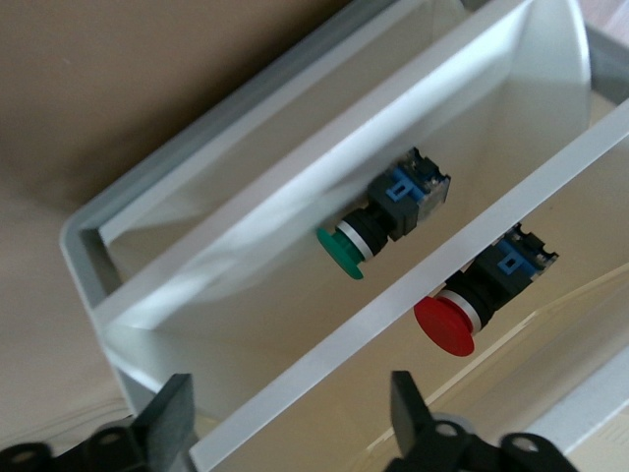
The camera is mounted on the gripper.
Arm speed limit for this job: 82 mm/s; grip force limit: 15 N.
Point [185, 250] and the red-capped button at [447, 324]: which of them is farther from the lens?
The red-capped button at [447, 324] lies farther out.
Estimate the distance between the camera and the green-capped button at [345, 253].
Looks like 20.5 cm.
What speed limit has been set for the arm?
The arm's speed limit is 82 mm/s.
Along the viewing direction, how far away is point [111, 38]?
Looks like 16.5 cm.
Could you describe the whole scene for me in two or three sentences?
A pale bin with a grey rim is split into compartments by white dividers. Two push-button switches, one with a green cap and one with a red cap, lie in separate compartments. Black gripper fingers show along the bottom edge, and a plain brownish surface is visible to the left.
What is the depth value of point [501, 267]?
Point [501, 267] sits about 18.5 cm away.
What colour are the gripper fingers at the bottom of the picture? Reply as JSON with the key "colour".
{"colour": "black"}
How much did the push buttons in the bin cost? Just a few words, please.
Can't tell from the photo.
